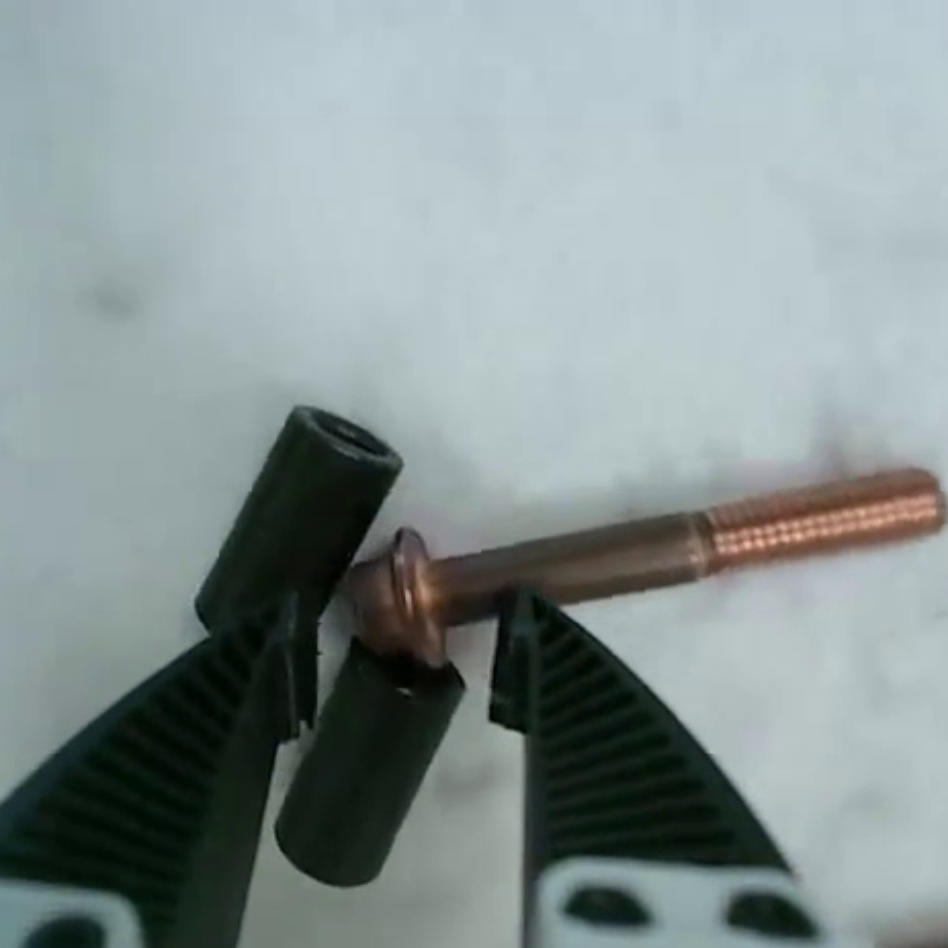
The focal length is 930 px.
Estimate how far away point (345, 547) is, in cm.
13.7
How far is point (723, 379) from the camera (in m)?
0.126
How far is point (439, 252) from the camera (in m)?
0.136
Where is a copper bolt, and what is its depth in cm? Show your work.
Location: (648, 549)
Opposite edges: (354, 617), (923, 470)
Size in pixels = sqrt((923 - 354)^2 + (617 - 470)^2) = 588 px
True size: about 7.9 cm
Distance from the camera = focal length * true size / size in pixels = 930 * 7.9 / 588 = 12.5 cm
